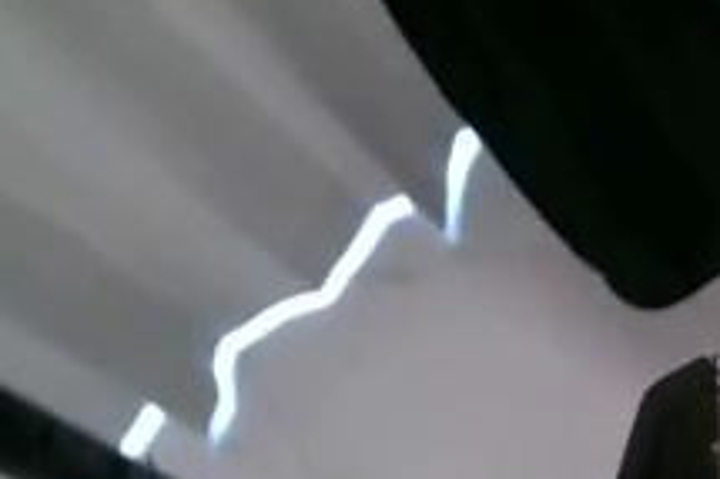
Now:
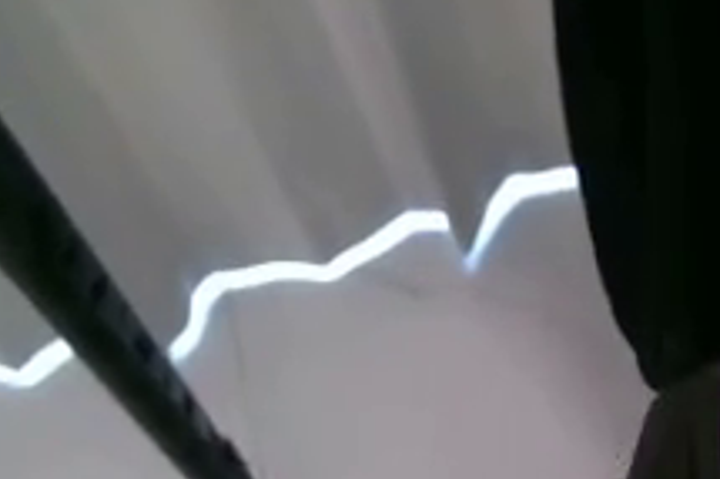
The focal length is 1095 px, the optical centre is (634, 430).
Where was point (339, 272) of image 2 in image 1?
[336, 290]
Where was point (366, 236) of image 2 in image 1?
[346, 246]
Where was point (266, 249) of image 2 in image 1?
[260, 297]
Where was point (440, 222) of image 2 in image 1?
[406, 207]
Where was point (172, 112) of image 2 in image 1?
[117, 206]
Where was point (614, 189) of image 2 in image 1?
[512, 140]
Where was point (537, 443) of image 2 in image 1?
[569, 387]
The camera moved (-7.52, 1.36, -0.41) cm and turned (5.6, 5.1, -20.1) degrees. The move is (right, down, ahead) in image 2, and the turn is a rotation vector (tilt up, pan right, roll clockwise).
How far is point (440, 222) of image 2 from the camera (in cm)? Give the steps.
Match in image 1: (406, 207)
Lens distortion: small
Corrected for the turn = (406, 207) rotated by (-5.6, -5.1, 20.1) degrees = (382, 230)
Disparity in x = 382 - 440 = -58 px
Pixels from centre = 382 - 634 = -252 px
Depth = (focal length * move right - pixels from centre * move ahead) / disparity = (1095 * (-7.52) - (-252) * (-0.41)) / (-58) = (-8234.4 - 103.32) / (-58) = -8337.72 / (-58) = 143.8 cm
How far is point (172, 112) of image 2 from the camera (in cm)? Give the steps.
Match in image 1: (117, 206)
Lens distortion: small
Corrected for the turn = (117, 206) rotated by (-5.6, -5.1, 20.1) degrees = (102, 123)
Disparity in x = 102 - 172 = -70 px
Pixels from centre = 102 - 634 = -532 px
Depth = (focal length * move right - pixels from centre * move ahead) / disparity = (1095 * (-7.52) - (-532) * (-0.41)) / (-70) = (-8234.4 - 218.12) / (-70) = -8452.52 / (-70) = 120.8 cm
